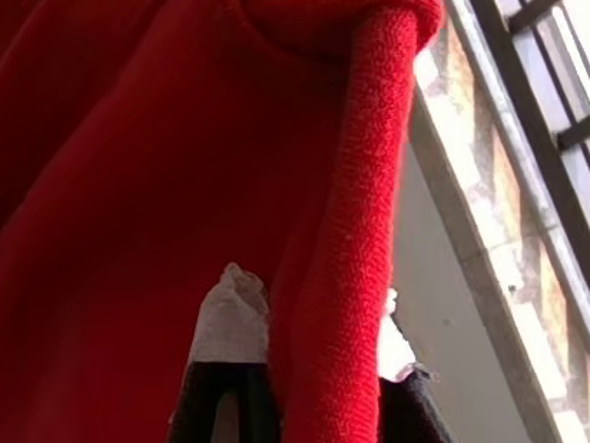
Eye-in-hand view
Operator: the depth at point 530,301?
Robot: roughly 90.6 cm
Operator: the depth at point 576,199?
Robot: roughly 91.7 cm
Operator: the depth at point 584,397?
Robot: roughly 89.9 cm
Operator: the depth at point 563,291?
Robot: roughly 92.0 cm
